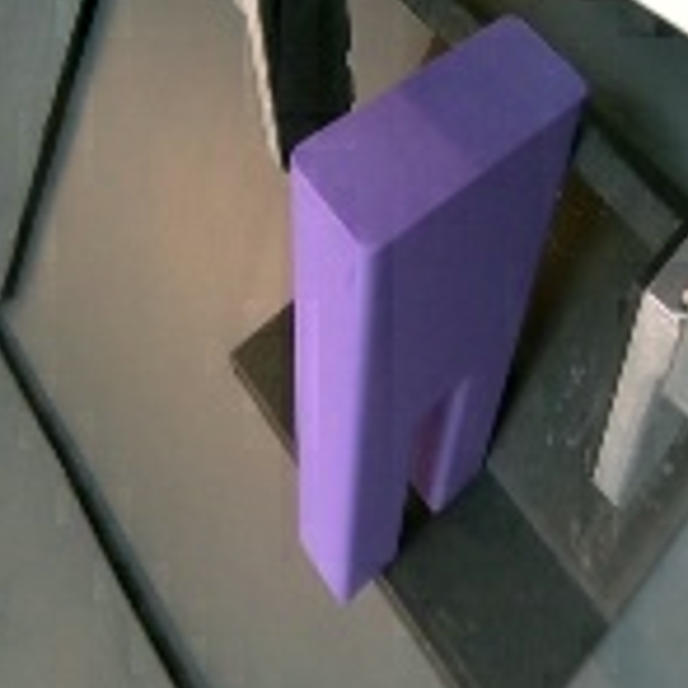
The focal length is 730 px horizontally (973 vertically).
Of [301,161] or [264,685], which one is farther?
[264,685]

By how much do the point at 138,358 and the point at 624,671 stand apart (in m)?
0.215

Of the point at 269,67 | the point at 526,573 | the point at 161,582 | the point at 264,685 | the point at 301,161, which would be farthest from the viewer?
the point at 161,582

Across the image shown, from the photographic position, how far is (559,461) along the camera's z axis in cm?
19.4

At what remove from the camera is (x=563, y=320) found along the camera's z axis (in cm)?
19.2

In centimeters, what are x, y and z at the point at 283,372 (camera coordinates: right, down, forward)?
(-1.8, 0.7, 22.4)

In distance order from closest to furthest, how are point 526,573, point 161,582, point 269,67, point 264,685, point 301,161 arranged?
point 301,161 → point 269,67 → point 526,573 → point 264,685 → point 161,582

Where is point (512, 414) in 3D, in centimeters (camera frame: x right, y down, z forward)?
(4.8, 1.5, 20.2)

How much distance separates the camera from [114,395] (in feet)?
1.070

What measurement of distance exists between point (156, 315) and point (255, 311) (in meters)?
0.055

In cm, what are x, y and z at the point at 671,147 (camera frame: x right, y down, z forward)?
(8.4, -3.8, 18.1)

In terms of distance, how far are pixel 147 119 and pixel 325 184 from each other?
0.212 meters

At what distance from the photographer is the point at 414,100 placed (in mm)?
124

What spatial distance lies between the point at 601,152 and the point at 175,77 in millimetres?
201

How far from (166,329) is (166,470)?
0.143 ft

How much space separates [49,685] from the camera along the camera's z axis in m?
0.302

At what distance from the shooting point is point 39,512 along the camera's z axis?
1.098 feet

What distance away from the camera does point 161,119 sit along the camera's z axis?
30.0cm

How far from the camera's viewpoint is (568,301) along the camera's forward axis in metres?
0.192

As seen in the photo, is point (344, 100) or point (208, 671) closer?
point (344, 100)

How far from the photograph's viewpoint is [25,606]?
0.317 m

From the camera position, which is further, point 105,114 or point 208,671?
point 105,114

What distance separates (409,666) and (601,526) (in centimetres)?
8.0
